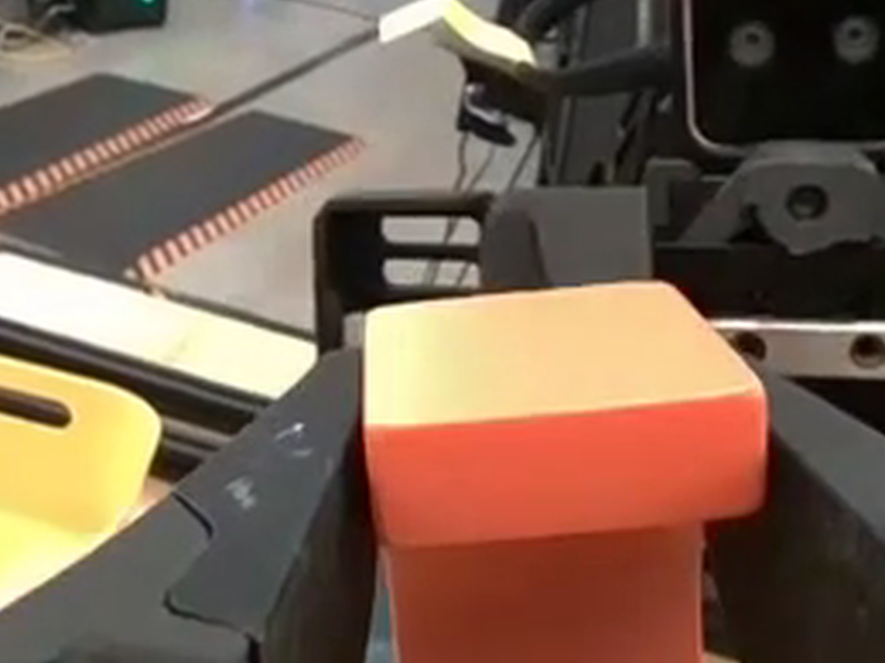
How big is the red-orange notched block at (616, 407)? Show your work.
Physical span ≈ 2.9 cm
Edges: (367, 428), (762, 395)
Span in pixels = sqrt((762 - 367)^2 + (428 - 395)^2) = 396 px
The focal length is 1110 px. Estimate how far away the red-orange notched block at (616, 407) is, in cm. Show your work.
Distance = focal length * physical span / span in pixels = 1110 * 2.9 / 396 = 8.1 cm
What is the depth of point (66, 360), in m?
0.630
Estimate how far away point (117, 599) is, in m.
0.061
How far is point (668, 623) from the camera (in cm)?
9.2
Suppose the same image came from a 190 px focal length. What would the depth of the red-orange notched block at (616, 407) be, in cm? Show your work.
Distance = focal length * physical span / span in pixels = 190 * 2.9 / 396 = 1.4 cm
